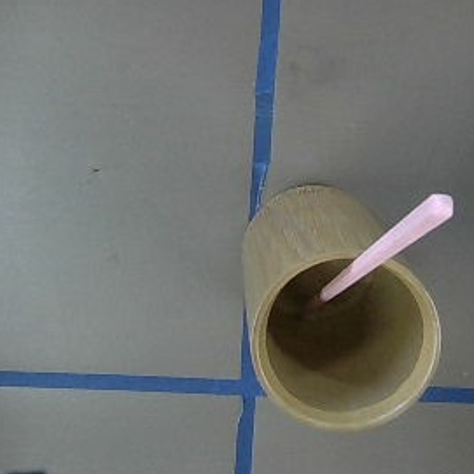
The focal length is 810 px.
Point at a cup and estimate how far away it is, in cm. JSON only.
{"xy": [345, 361], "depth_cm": 40.0}
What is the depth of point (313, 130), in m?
0.449
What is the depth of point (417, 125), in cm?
44.8
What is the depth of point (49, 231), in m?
0.462
